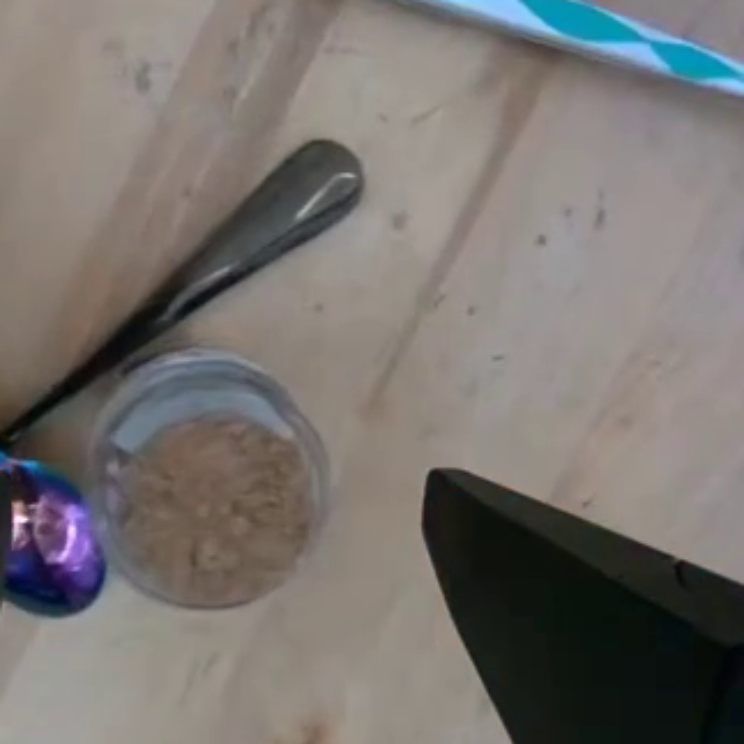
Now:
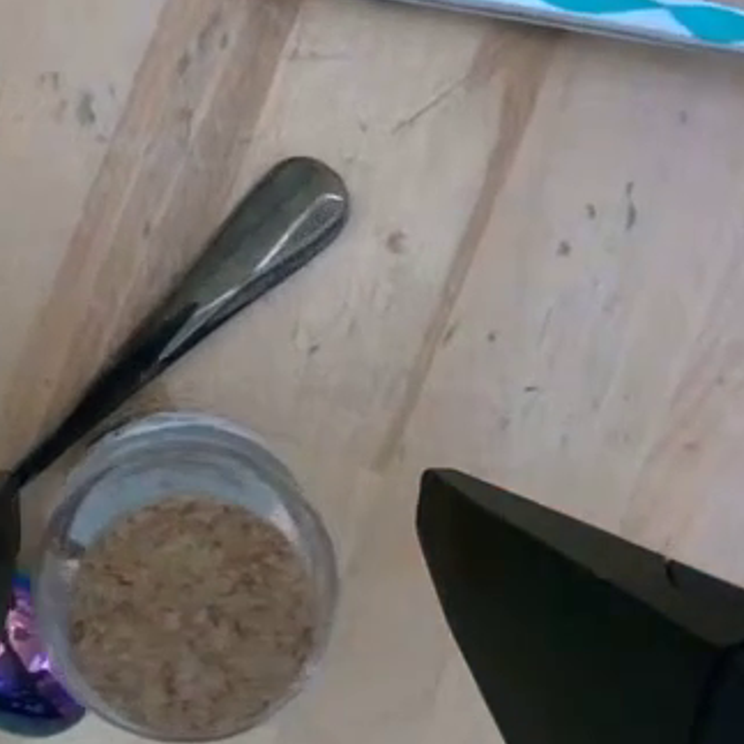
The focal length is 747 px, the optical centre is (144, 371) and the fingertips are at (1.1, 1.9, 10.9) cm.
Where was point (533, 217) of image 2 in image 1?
[518, 211]
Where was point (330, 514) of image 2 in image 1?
[328, 441]
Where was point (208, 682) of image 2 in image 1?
[225, 559]
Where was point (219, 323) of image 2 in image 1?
[242, 277]
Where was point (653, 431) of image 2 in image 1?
[595, 404]
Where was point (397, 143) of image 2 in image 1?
[409, 136]
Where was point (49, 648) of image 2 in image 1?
[77, 537]
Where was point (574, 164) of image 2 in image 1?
[558, 169]
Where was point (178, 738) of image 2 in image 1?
[194, 604]
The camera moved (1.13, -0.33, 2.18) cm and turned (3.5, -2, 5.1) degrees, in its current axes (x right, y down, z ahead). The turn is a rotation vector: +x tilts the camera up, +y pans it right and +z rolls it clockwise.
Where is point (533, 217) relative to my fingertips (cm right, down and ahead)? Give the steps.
In image 1: (518, 211)
Lens distortion: small
Corrected for the turn = (518, 211) rotated by (-3.5, 2, -5.1) degrees = (532, 222)
Shift in y = 222 - 217 = 5 px, too small to triangulate
Estimated depth: about 13.9 cm
Right of the camera = (x - centre x) * depth / focal length = (533 - 144) * 13.9 / 747 = 7.2 cm
Down from the camera = (y - centre y) * depth / focal length = (217 - 371) * 13.9 / 747 = -2.9 cm
Offset = (right, down, depth) - fingertips = (7.2, -2.9, 13.9) - (1.1, 1.9, 10.9) = (6.1, -4.8, 3.0) cm
Between the fingers? no
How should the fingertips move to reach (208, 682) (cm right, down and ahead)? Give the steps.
In image 1: (225, 559)
Lens distortion: small
Corrected for the turn = (225, 559) rotated by (-3.5, 2, -5.1) degrees = (272, 600)
Shift in y = 600 - 682 = -82 px
Pixels from centre = 600 - 371 = 229 px
Depth = (focal length * move down - pixels from centre * move ahead) / shift = (747 * (-0.33) - 229 * 2.18) / (-82) = (-246.51 - 499.22) / (-82) = -745.73 / (-82) = 9.1 cm
Right of the camera = (x - centre x) * depth / focal length = (208 - 144) * 9.1 / 747 = 0.8 cm
Down from the camera = (y - centre y) * depth / focal length = (682 - 371) * 9.1 / 747 = 3.8 cm
Offset = (right, down, depth) - fingertips = (0.8, 3.8, 9.1) - (1.1, 1.9, 10.9) = (-0.3, 1.9, -1.8) cm
Between the fingers? maybe
